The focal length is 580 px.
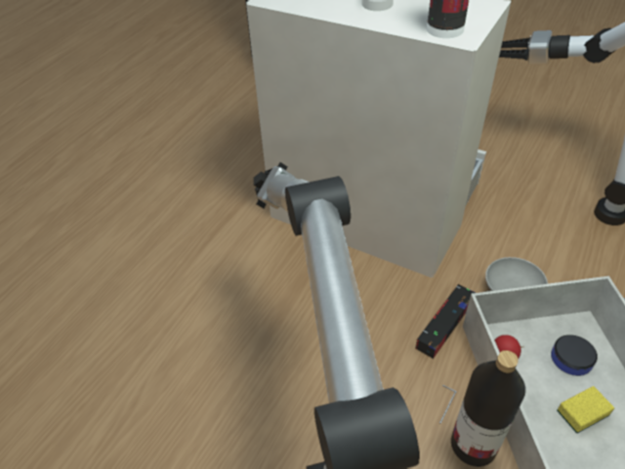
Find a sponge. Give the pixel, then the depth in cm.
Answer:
(585, 409), 115.1 cm

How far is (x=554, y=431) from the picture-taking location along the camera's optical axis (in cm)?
115.6

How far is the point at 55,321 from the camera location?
4.495 feet

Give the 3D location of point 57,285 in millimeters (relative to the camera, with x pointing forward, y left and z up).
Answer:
(1449, 658, -132)

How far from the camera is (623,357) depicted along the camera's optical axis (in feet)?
4.091

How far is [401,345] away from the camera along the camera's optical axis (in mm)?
1303

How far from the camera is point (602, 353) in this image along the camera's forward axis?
127.5 centimetres

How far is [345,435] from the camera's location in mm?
598

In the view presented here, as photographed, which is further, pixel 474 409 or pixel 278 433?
pixel 278 433

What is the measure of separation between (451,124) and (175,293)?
76.8 cm

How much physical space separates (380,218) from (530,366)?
0.460 meters

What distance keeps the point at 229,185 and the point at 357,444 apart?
3.931 feet

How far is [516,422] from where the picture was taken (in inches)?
43.08

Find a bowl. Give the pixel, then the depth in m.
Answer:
(513, 274), 1.427 m

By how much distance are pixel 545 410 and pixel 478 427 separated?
25.4cm

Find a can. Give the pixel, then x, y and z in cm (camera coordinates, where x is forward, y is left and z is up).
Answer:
(573, 355), at (123.3, -54.3, -25.2)

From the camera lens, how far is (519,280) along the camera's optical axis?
141.6cm

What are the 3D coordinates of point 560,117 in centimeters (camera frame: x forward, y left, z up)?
(187.3, -78.3, 37.0)

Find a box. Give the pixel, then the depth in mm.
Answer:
[443,321], 1296 mm

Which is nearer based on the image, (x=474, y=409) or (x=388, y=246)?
(x=474, y=409)
